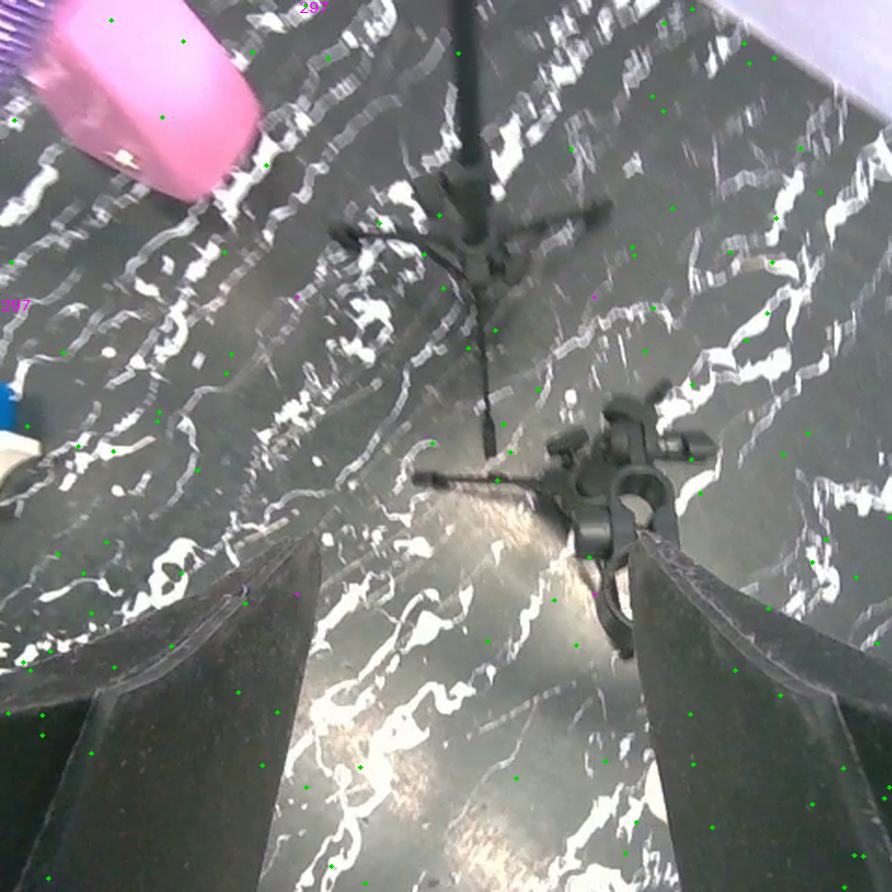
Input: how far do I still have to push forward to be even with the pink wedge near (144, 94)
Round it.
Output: I'd say 33 cm.
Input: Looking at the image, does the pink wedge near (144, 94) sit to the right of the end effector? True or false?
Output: False.
